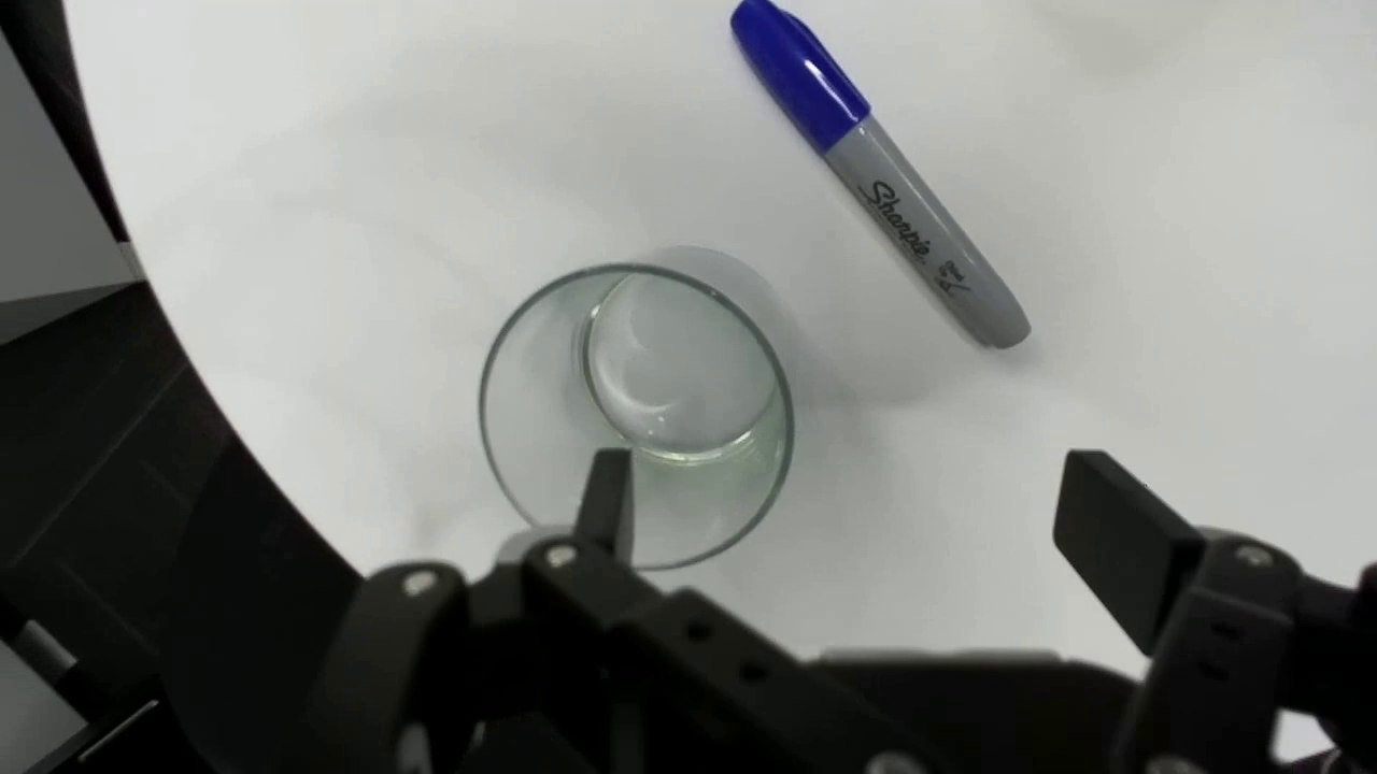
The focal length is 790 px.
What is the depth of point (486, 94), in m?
0.269
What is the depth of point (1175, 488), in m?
0.269
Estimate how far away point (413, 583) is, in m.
0.106
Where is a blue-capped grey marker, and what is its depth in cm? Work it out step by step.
Pixel: (881, 178)
Opposite edges: (852, 194), (903, 154)
Size in pixels = √((903 - 852)² + (194 - 154)²) = 65 px
Physical size ≈ 1.9 cm
Depth = focal length × physical size / size in pixels = 790 × 1.9 / 65 = 23.1 cm
